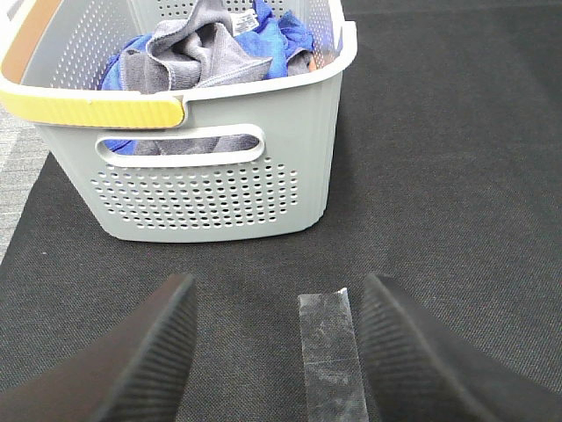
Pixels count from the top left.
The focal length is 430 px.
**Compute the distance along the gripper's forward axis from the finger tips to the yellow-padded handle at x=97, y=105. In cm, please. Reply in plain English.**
Moving straight along its axis, the tool tip reaches the level of the yellow-padded handle at x=97, y=105 after 18.6 centimetres.

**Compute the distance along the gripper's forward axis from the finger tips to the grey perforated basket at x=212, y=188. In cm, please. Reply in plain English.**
Moving straight along its axis, the tool tip reaches the level of the grey perforated basket at x=212, y=188 after 23.4 centimetres.

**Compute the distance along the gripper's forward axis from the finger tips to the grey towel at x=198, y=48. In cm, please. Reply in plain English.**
Moving straight along its axis, the tool tip reaches the level of the grey towel at x=198, y=48 after 32.2 centimetres.

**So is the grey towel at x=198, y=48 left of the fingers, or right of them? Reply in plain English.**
To center on the grey towel at x=198, y=48, the arm must translate left.

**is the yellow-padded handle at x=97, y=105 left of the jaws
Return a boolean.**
True

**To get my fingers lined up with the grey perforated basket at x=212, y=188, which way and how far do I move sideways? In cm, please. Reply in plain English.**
To be in line with the grey perforated basket at x=212, y=188, the fingertips should slide 5.2 centimetres to the left.

